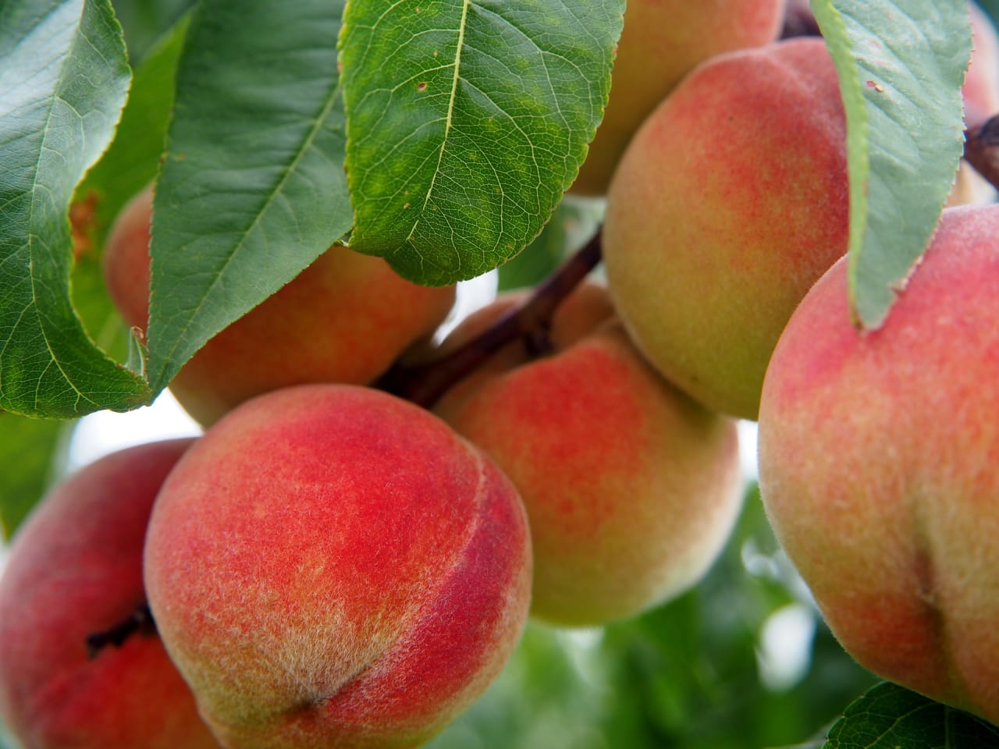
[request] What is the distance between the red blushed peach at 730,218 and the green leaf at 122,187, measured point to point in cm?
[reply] 14.1 cm
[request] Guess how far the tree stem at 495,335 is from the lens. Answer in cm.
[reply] 31.1 cm
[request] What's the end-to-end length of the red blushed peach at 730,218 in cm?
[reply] 6.2 cm
